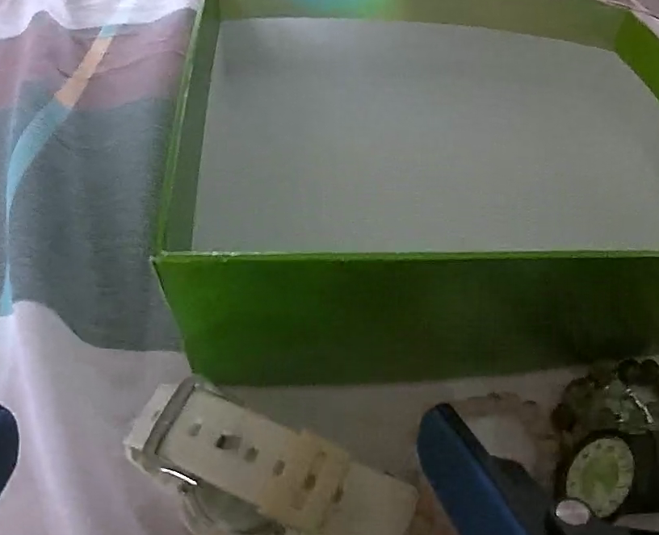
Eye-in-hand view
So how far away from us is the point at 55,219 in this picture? Approx. 19.3 centimetres.
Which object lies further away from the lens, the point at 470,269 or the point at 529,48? The point at 529,48.
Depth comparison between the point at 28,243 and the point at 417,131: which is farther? The point at 417,131.
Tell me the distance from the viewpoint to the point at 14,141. Approx. 21.0 centimetres.
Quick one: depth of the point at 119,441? Approx. 15.0 centimetres.
